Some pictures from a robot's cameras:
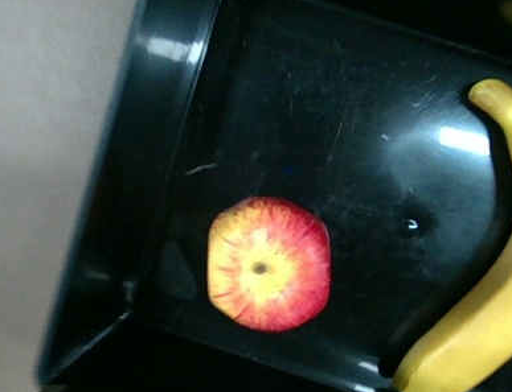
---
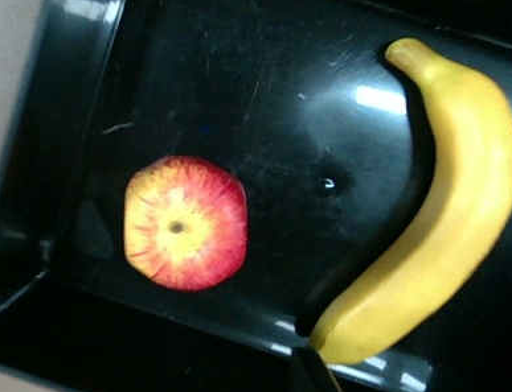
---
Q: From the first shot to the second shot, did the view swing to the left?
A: no
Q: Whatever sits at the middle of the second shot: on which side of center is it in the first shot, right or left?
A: right
